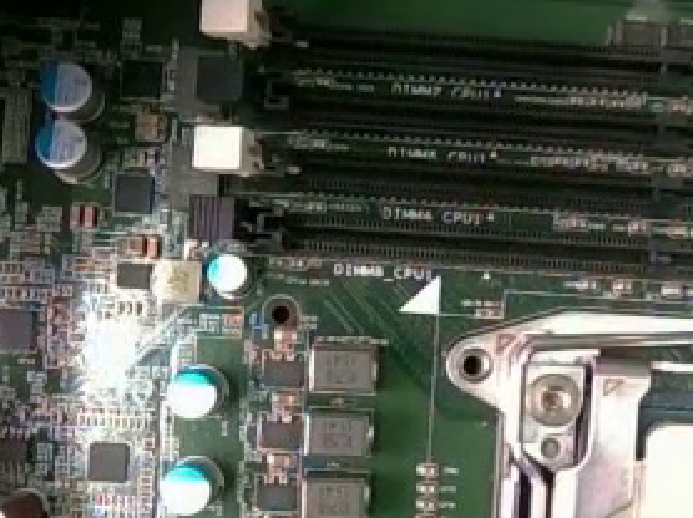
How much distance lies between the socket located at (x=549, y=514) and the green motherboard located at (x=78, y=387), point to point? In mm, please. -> 80 millimetres
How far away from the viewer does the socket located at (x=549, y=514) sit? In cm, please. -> 15.6 centimetres
